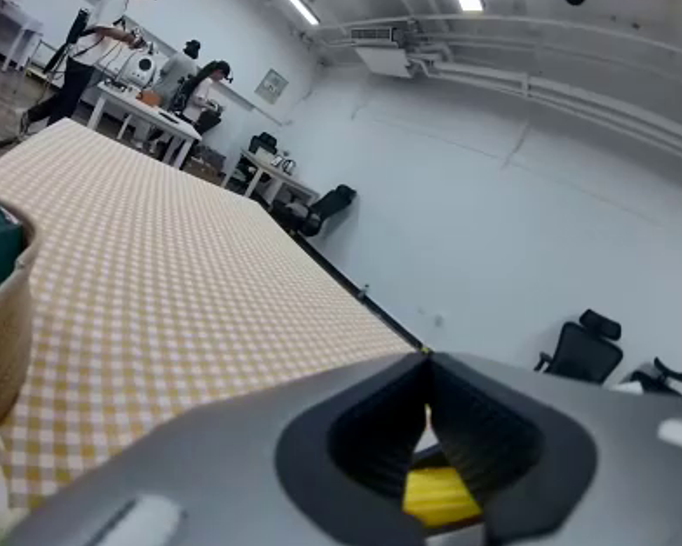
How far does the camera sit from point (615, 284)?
roughly 4.6 ft
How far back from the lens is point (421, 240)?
roughly 8.4 ft
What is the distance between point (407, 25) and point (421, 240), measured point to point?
roughly 8.8 ft
